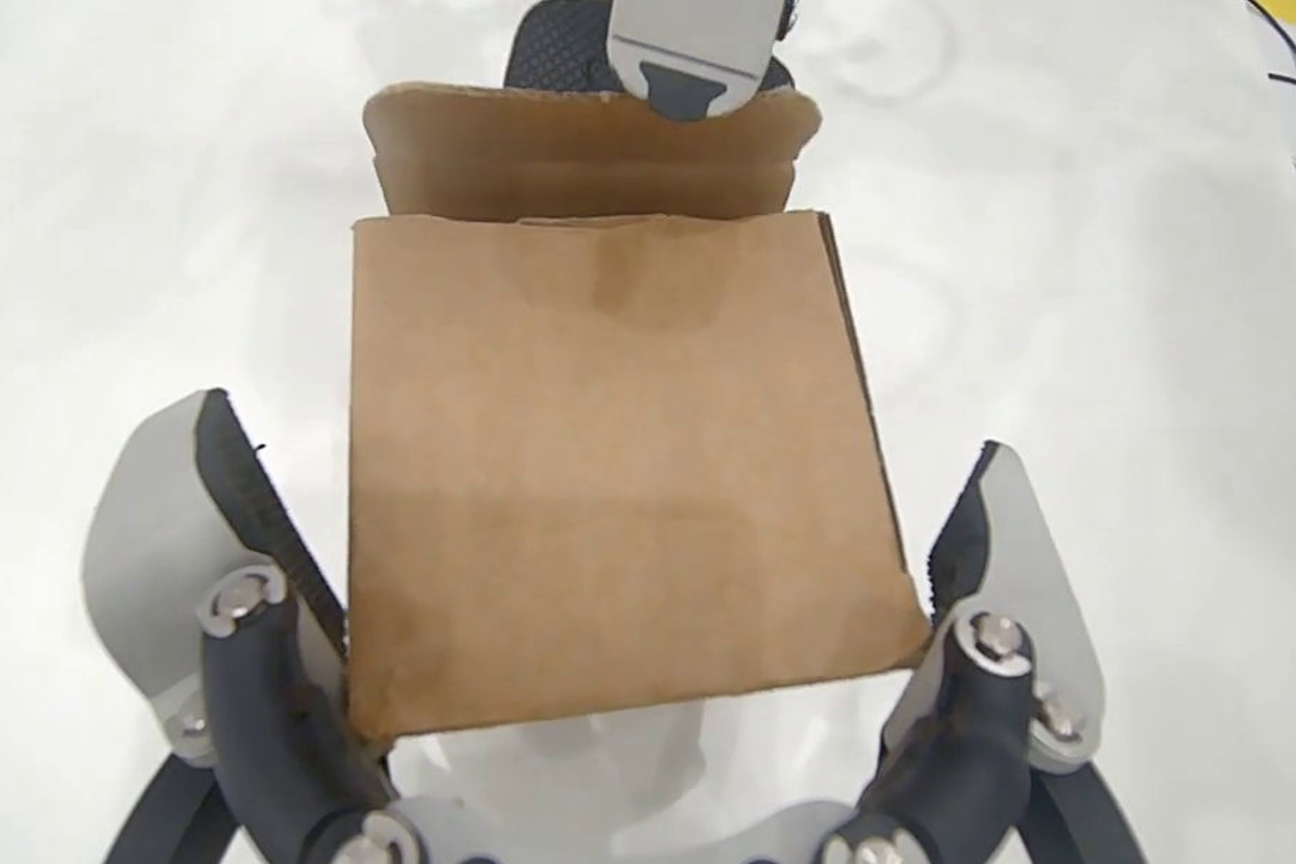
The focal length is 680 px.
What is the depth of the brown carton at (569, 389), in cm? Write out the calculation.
Actual size: about 8.2 cm
Edge pixels: (351, 418), (855, 353)
Size in the image = sqrt((855 - 351)^2 + (418 - 353)^2) = 508 px
Distance = focal length * actual size / size in the image = 680 * 8.2 / 508 = 11.0 cm
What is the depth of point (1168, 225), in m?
0.239
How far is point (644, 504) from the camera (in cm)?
9.8
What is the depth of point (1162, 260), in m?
0.233
